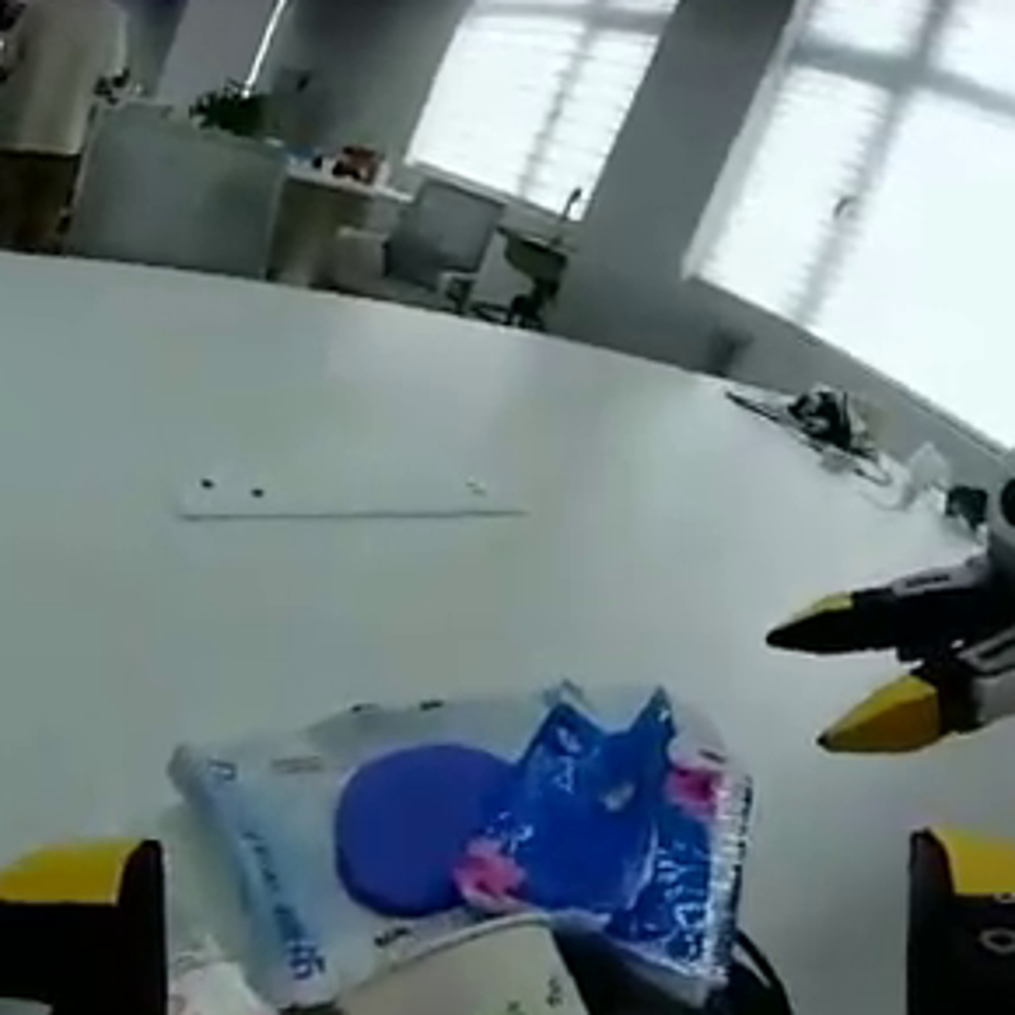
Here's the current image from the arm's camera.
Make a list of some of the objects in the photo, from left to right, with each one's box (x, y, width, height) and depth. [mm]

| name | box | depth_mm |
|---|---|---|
| wet wipes package | [172, 682, 580, 326] | 258 |
| green potted plant | [189, 80, 81, 60] | 2941 |
| office chair | [322, 178, 182, 134] | 3019 |
| blue plastic wrapper | [455, 690, 297, 314] | 265 |
| office chair | [469, 231, 98, 101] | 3017 |

